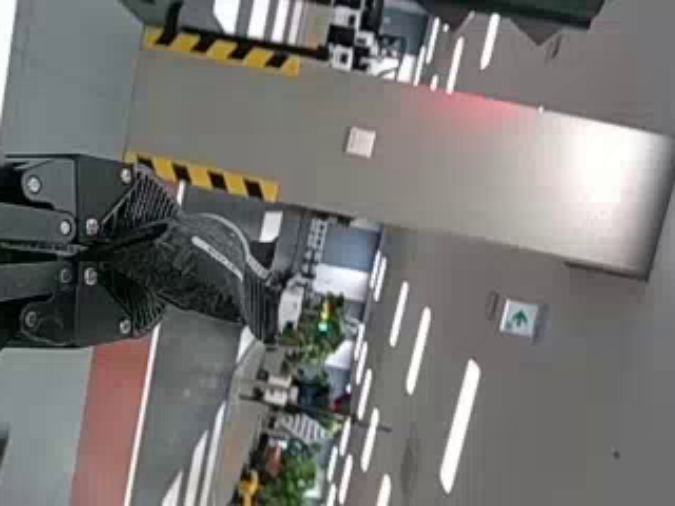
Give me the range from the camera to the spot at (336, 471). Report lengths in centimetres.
709.9
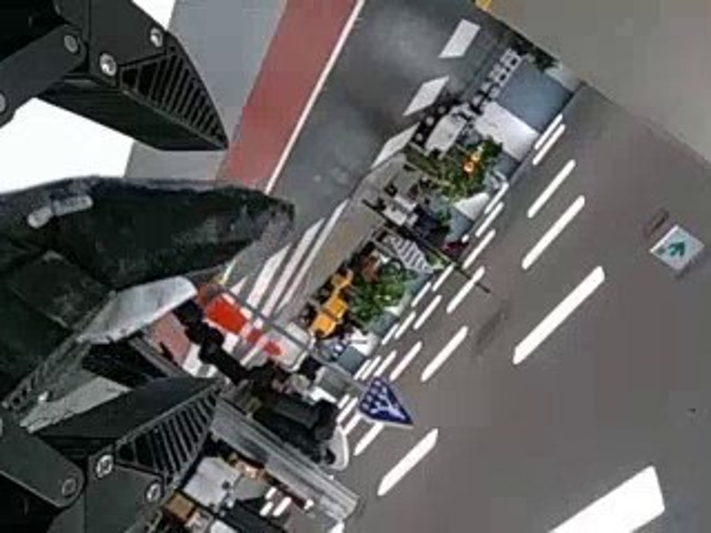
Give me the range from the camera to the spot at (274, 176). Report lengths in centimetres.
362.3
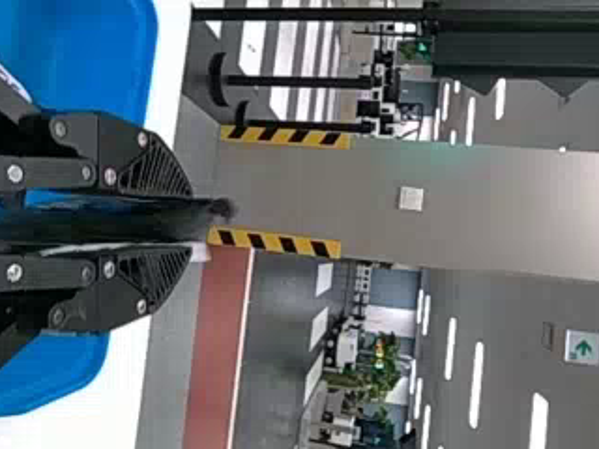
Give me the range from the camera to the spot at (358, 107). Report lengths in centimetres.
622.6
